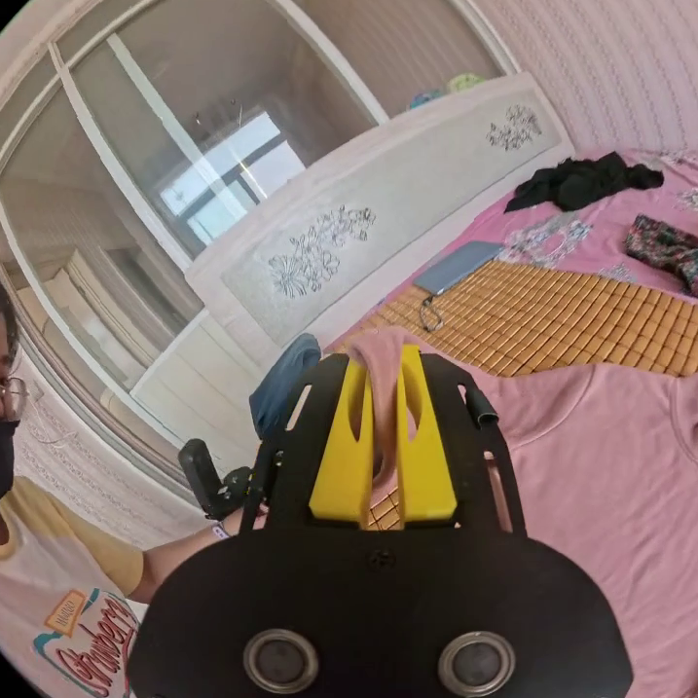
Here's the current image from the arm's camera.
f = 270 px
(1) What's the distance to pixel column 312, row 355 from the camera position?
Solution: 71.4 centimetres
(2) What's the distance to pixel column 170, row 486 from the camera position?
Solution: 135.2 centimetres
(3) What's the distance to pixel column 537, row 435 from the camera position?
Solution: 31.2 centimetres
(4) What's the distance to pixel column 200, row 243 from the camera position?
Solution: 99.8 centimetres
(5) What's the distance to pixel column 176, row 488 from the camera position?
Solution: 137.6 centimetres
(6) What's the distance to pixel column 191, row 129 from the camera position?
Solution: 83.7 centimetres
